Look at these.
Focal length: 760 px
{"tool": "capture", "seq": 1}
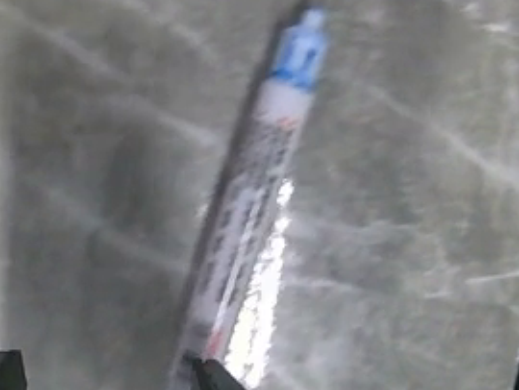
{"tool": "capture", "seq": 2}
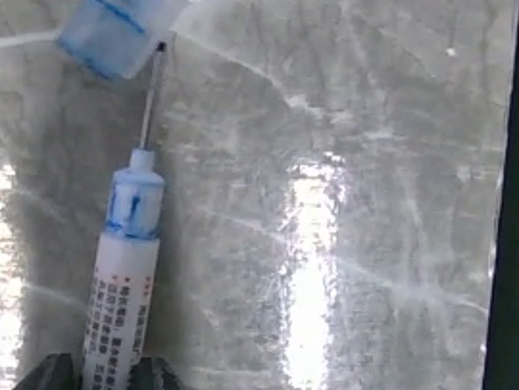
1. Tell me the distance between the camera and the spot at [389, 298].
Estimated at 0.153 m.
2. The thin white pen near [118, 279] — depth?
The camera is 0.132 m from the thin white pen near [118, 279].
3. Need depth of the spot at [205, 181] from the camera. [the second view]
Depth: 0.144 m.
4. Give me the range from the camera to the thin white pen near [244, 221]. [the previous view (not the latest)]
Roughly 0.173 m.
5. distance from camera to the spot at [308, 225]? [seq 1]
Its depth is about 0.177 m.
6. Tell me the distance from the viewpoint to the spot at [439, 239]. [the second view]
The depth is 0.152 m.
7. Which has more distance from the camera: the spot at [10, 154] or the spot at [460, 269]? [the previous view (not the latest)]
I think the spot at [460, 269].
